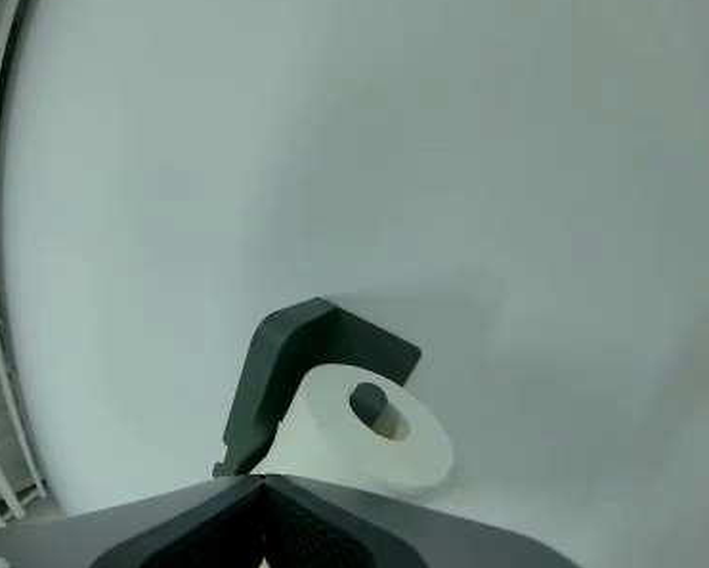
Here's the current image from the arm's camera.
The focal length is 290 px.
**Say how far pixel (85, 165) is from pixel (436, 318). Report lengths in cm.**
44.5

**Say how far pixel (71, 173) is from pixel (436, 249). Report lengths in cm.**
47.0

**Say how far pixel (520, 299) is from pixel (318, 60). Report lengths in cm.**
21.7

**closer to camera: pixel (436, 249) or pixel (71, 173)?**
pixel (436, 249)

**From this vantage point, how far off is pixel (318, 60) in cm?**
19.1

**Is pixel (436, 318) or pixel (85, 165) the nearer one?**
pixel (436, 318)

**How far from the camera would you say pixel (499, 266) is in cm?**
19.5

**Camera distance of pixel (520, 299) in cm?**
19.6

